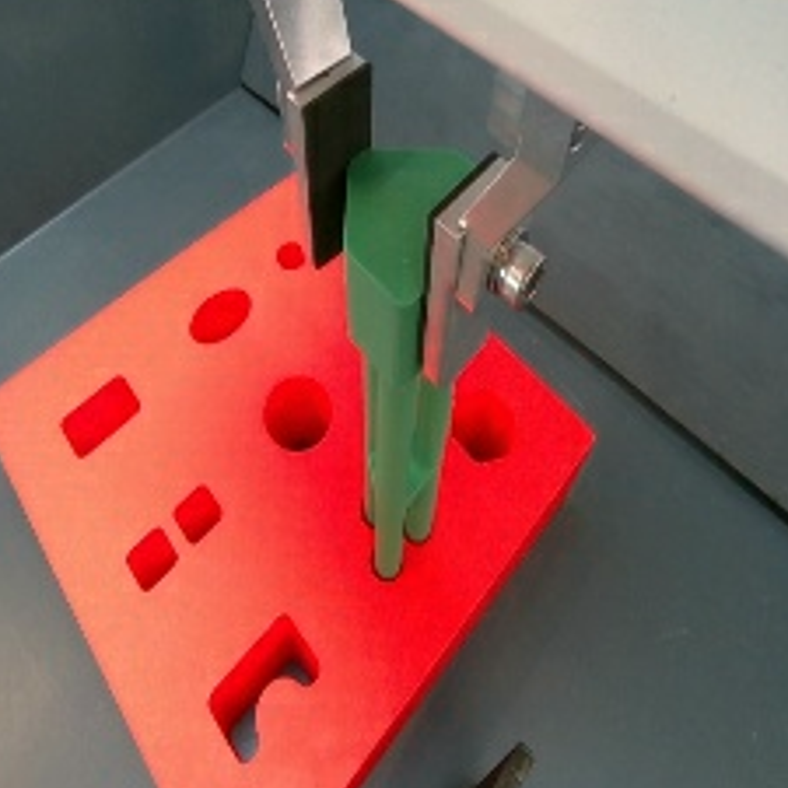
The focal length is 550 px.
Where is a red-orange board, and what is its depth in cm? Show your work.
Location: (187, 467)
Endpoints: (41, 360), (438, 664)
Size in the image = √((438 - 41)² + (664 - 360)²) = 500 px
Actual size ≈ 23.6 cm
Distance from the camera = focal length × actual size / size in the image = 550 × 23.6 / 500 = 26.0 cm
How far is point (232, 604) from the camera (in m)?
0.237
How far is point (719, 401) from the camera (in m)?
0.327
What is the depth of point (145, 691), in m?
0.220
